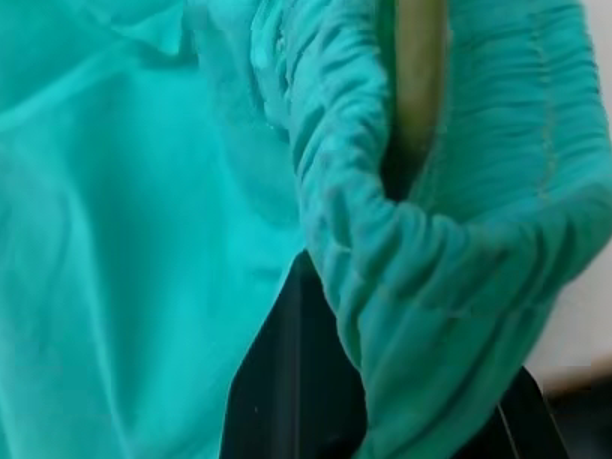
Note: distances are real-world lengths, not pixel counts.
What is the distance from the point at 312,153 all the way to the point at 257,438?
0.030 metres

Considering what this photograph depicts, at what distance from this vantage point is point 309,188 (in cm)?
6.2

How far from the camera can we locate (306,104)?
0.217 feet

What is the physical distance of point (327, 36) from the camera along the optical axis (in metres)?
0.066

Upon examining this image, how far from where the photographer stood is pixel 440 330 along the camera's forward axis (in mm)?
58

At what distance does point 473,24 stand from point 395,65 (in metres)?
0.013

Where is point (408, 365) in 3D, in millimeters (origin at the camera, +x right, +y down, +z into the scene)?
(10, 13, 58)

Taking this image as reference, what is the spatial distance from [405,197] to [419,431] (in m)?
0.024

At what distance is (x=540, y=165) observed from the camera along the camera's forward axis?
6.5 centimetres

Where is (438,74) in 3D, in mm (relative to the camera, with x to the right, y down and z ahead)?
(14, -17, 63)

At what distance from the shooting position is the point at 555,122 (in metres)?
0.067

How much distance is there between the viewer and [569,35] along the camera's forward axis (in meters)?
0.071

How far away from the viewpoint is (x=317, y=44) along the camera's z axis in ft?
0.220

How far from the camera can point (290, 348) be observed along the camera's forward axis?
0.065m

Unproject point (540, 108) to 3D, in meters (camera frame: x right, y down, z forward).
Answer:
(0.027, -0.014, 0.067)
